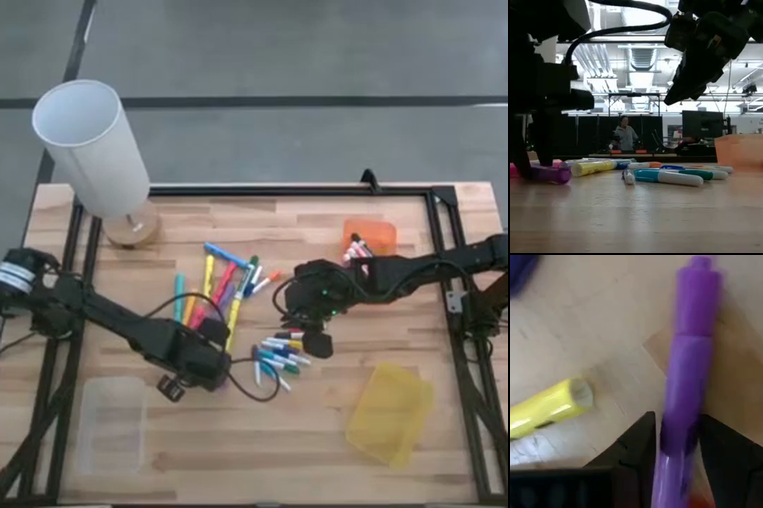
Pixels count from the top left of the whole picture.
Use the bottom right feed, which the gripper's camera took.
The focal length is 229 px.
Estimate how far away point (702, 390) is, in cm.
9.6
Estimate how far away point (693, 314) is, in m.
0.09
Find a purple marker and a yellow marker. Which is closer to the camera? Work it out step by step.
Purple marker: at (687, 360), depth ~ 9.0 cm
Yellow marker: at (510, 427), depth ~ 11.5 cm
Compare the depths: 9.0 < 11.5
Closer to the camera: purple marker
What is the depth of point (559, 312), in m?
0.11
